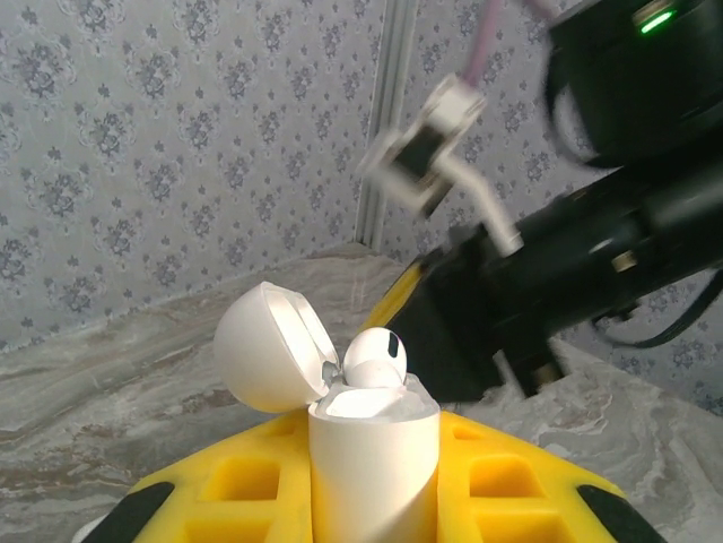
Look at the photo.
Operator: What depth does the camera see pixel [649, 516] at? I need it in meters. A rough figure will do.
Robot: About 0.42 meters
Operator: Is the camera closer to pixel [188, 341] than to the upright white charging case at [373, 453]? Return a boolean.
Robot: False
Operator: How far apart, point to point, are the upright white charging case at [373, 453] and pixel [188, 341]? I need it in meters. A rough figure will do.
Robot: About 0.55 meters
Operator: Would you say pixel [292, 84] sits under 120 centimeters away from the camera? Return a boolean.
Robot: True
